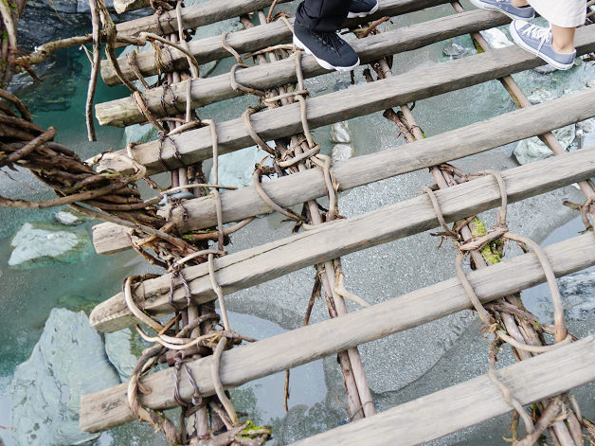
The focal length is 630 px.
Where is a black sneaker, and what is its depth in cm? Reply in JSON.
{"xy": [325, 47], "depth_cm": 182.0}
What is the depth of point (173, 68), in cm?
191.9
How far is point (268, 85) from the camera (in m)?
1.844
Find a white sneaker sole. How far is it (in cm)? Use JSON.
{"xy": [536, 52], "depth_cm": 185.9}
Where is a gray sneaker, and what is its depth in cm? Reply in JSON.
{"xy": [540, 44], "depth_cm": 185.9}
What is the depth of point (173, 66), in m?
1.915
